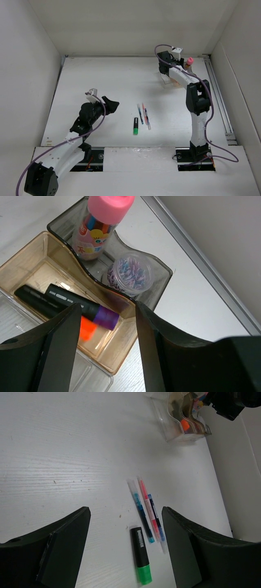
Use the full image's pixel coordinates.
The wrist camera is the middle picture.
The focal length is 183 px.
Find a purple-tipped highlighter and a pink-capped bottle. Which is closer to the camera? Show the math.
Purple-tipped highlighter: at (90, 308), depth ~ 24.8 cm
Pink-capped bottle: at (103, 214), depth ~ 18.3 cm
Compare the depths: 18.3 < 24.8
Closer to the camera: pink-capped bottle
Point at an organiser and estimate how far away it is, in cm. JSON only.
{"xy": [17, 269], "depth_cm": 21.0}
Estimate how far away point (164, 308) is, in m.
0.315
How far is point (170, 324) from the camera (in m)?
0.095
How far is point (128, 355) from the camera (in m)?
0.270
